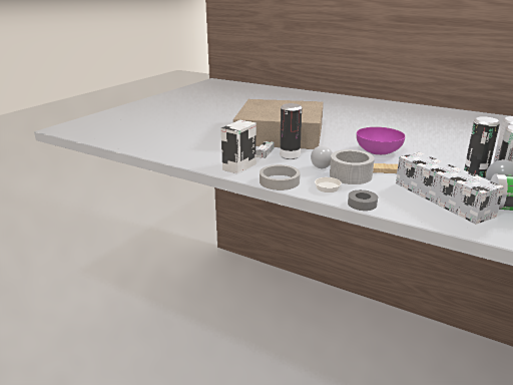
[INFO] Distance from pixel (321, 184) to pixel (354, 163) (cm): 8.6
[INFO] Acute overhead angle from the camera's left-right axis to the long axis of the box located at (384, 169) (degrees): 7
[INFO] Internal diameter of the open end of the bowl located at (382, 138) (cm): 12.2
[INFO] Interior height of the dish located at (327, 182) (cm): 1.0
